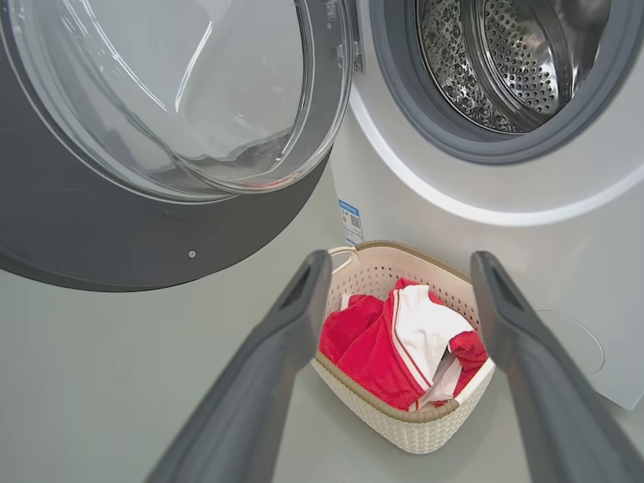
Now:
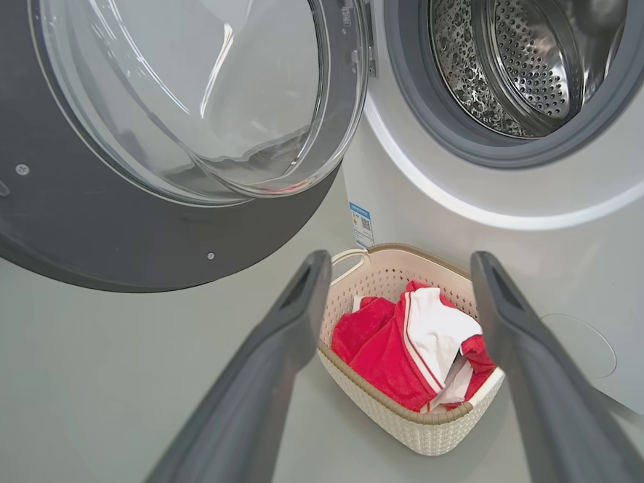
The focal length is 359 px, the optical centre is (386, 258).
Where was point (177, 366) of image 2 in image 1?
[164, 366]
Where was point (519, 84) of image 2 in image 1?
[508, 80]
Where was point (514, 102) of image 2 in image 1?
[504, 99]
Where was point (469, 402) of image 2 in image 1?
[456, 400]
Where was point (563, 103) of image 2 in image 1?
[553, 99]
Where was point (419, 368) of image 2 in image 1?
[407, 366]
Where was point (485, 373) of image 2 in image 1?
[473, 370]
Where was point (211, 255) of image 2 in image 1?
[192, 253]
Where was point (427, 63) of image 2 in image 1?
[413, 58]
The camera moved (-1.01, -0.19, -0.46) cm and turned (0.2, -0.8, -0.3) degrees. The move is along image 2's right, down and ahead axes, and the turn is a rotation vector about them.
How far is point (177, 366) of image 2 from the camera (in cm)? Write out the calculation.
Match in image 1: (164, 366)
Lens distortion: small
Without the rotation = (164, 366) rotated by (-0.2, 0.8, 0.3) degrees = (170, 365)
Parallax in x = 170 - 177 = -7 px, too small to triangulate
Estimated depth ≈ 59.4 cm
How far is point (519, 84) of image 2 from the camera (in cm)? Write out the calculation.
Match in image 1: (508, 80)
Lens distortion: small
Without the rotation = (508, 80) rotated by (-0.2, 0.8, 0.3) degrees = (514, 81)
Parallax in x = 514 - 519 = -5 px, too small to triangulate
Estimated depth ≈ 40.2 cm
